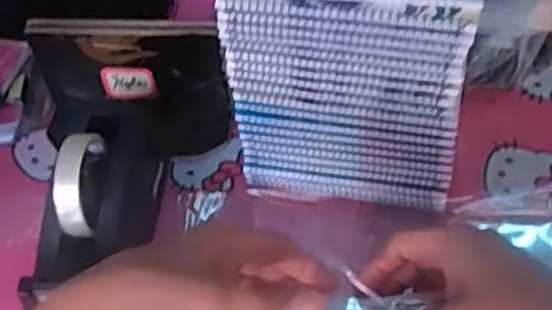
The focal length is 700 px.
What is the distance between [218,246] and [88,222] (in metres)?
0.241

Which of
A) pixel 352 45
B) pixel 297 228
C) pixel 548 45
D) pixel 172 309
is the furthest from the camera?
pixel 548 45

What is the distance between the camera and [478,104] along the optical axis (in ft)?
2.463

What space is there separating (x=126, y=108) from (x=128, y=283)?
1.508 ft

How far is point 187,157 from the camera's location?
0.749m

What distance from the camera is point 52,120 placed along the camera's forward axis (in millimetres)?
793

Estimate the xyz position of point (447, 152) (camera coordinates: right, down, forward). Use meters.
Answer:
(0.151, -0.002, 0.609)

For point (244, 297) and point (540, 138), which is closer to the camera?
point (244, 297)

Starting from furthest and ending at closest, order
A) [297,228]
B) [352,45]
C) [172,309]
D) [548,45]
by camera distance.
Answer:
[548,45]
[297,228]
[352,45]
[172,309]

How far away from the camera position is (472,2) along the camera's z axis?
0.502 m

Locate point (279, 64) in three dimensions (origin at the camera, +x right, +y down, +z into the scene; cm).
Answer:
(0.3, -7.7, 59.2)

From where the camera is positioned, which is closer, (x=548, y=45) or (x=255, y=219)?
(x=255, y=219)

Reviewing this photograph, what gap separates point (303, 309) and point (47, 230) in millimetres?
317

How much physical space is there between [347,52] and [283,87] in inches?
3.04

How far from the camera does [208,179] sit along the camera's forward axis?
0.729 meters

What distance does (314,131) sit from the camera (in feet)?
2.108

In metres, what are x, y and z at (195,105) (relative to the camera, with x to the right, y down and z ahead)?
(-0.086, -0.053, 0.753)

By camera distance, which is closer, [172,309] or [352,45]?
[172,309]

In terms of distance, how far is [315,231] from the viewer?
2.265 ft

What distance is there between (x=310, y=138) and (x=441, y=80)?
0.150 meters

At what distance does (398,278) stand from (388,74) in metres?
0.203

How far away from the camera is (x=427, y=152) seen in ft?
2.024

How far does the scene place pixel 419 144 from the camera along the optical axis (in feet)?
2.003
